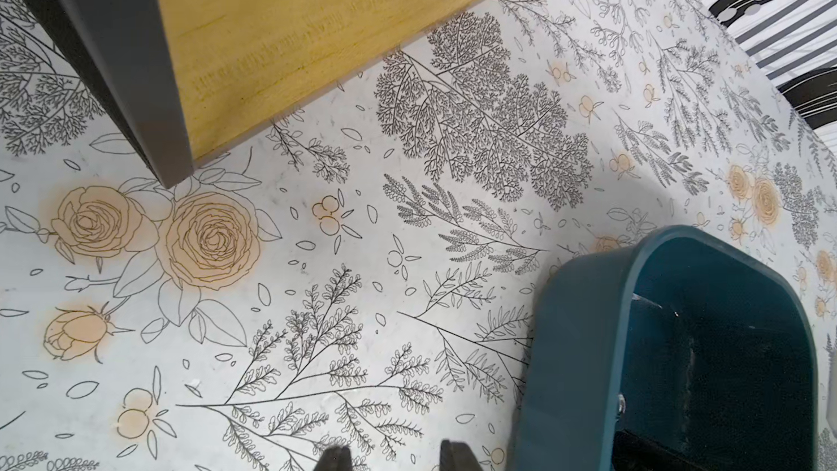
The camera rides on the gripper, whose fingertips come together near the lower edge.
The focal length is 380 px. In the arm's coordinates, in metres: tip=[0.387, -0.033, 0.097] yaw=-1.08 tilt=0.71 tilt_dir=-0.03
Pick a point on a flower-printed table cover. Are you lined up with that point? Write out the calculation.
Flower-printed table cover: at (117, 346)
Spot straight below the gripper: (315, 387)
Error right in the image ≈ -0.076 m
Error up in the image ≈ 0.020 m
Image right, in the arm's axes = (cos(yaw), sin(yaw)) = (cos(-1.08), sin(-1.08)) = (0.471, -0.882)
Image up, in the arm's axes = (-sin(yaw), cos(yaw)) = (0.882, 0.471)
Move = error right * image right + error up * image up = -0.076 * (0.471, -0.882) + 0.020 * (0.882, 0.471) = (-0.018, 0.076) m
Goal = tip + move = (0.387, -0.033) + (-0.018, 0.076) = (0.369, 0.043) m
Distance to move = sqrt((-0.018)^2 + 0.076^2) = 0.078 m
Lined up (within 0.02 m)? 0.078 >= 0.02, so no
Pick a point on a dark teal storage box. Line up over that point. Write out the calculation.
Dark teal storage box: at (668, 320)
Spot straight below the gripper: (315, 387)
Error right in the image ≈ 0.244 m
Error up in the image ≈ 0.022 m
Image right, in the arm's axes = (cos(yaw), sin(yaw)) = (cos(-1.08), sin(-1.08)) = (0.471, -0.882)
Image up, in the arm's axes = (-sin(yaw), cos(yaw)) = (0.882, 0.471)
Move = error right * image right + error up * image up = 0.244 * (0.471, -0.882) + 0.022 * (0.882, 0.471) = (0.134, -0.205) m
Goal = tip + move = (0.387, -0.033) + (0.134, -0.205) = (0.521, -0.238) m
Distance to move = sqrt(0.134^2 + (-0.205)^2) = 0.245 m
Lined up before the move (within 0.02 m)? 0.245 >= 0.02, so no
